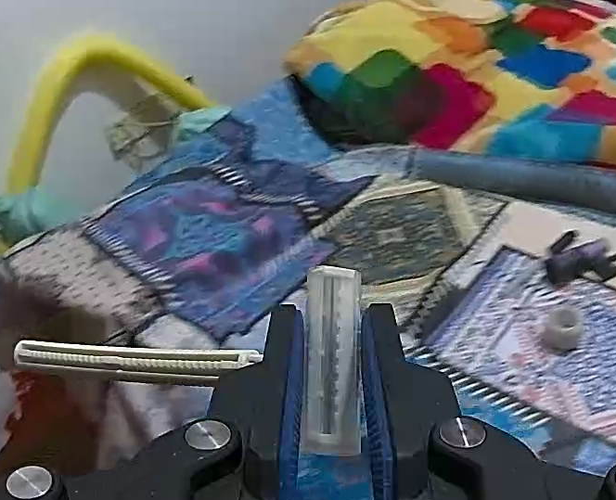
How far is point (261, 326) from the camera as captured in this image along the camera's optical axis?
54.8 centimetres

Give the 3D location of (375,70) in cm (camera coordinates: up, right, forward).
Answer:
(29.2, 11.0, 89.9)

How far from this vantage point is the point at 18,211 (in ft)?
3.347

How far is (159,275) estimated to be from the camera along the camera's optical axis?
0.557 meters

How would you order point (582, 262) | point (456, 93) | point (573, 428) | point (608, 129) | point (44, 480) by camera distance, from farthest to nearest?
1. point (456, 93)
2. point (608, 129)
3. point (582, 262)
4. point (573, 428)
5. point (44, 480)

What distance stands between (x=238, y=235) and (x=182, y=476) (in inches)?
21.40

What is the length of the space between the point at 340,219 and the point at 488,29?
54.9cm

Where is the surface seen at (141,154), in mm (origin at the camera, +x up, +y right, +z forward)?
(251, -450, 1485)

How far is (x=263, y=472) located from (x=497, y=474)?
0.032m

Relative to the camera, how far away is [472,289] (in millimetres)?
546

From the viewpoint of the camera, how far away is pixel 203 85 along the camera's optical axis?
62.96 inches

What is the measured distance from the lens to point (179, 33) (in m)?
1.462

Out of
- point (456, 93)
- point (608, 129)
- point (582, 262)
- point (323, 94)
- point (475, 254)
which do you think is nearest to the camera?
point (582, 262)

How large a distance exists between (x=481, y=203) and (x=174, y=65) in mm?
1106

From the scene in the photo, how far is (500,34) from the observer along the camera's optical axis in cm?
97.8

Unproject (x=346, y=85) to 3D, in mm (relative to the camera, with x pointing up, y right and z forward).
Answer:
(268, 63, 909)

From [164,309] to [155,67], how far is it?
3.224 feet

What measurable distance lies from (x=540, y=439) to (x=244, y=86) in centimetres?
154.4

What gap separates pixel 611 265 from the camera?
0.534 m

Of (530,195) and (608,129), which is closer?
(608,129)

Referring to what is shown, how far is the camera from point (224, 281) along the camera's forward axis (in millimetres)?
588

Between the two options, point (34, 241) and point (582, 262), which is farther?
point (34, 241)

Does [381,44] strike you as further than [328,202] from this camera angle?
Yes
